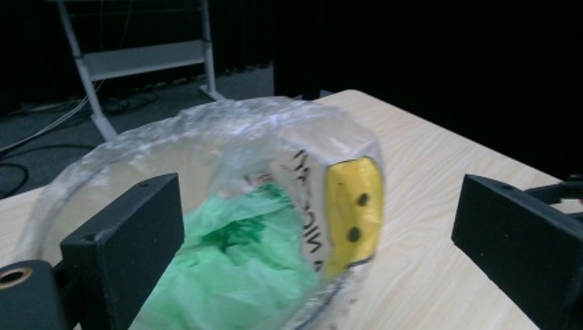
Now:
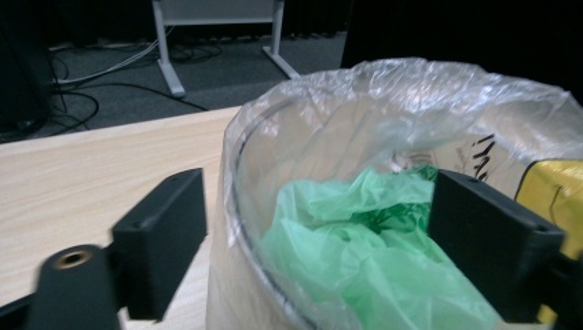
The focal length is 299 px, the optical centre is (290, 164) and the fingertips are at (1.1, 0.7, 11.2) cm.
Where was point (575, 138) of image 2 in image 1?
[362, 141]
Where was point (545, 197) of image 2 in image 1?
[335, 193]
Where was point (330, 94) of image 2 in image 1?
[154, 141]
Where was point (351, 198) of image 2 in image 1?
[195, 224]
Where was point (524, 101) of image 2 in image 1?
[312, 120]
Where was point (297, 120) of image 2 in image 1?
[128, 168]
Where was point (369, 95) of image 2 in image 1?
[185, 137]
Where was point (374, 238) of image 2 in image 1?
[218, 254]
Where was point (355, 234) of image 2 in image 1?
[200, 255]
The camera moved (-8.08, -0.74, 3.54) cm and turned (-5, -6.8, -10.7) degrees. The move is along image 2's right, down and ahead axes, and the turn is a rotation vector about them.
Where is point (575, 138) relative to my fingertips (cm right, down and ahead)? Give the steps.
Same point in image 1: (362, 141)
Lens distortion: small
Without the rotation = (362, 141) rotated by (5, 6.8, 10.7) degrees = (407, 131)
Disparity in x = 407 − 575 = -168 px
Pixels from centre = 407 − 290 = 117 px
Depth = (focal length × move right − pixels from centre × move ahead) / disparity = (299 × (-8.08) − 117 × 3.54) / (-168) = (-2415.92 − 414.18) / (-168) = -2830.1 / (-168) = 16.8 cm
Right of the camera ≈ 16.2 cm
Down from the camera ≈ -1.5 cm
From the fingertips = (right, down, depth) − fingertips = (16.2, -1.5, 16.8) − (1.1, 0.7, 11.2) = (15.1, -2.2, 5.6) cm
Between the fingers? no
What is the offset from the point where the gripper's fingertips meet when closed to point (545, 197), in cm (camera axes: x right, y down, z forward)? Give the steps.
Same point in image 1: (335, 193)
Lens distortion: small
Without the rotation = (335, 193) rotated by (5, 6.8, 10.7) degrees = (368, 179)
Disparity in x = 368 − 545 = -177 px
Pixels from centre = 368 − 290 = 78 px
Depth = (focal length × move right − pixels from centre × move ahead) / disparity = (299 × (-8.08) − 78 × 3.54) / (-177) = (-2415.92 − 276.12) / (-177) = -2692.04 / (-177) = 15.2 cm
Right of the camera ≈ 13.1 cm
Down from the camera ≈ 1.7 cm
From the fingertips = (right, down, depth) − fingertips = (13.1, 1.7, 15.2) − (1.1, 0.7, 11.2) = (12.0, 1.0, 4.0) cm
Between the fingers? no
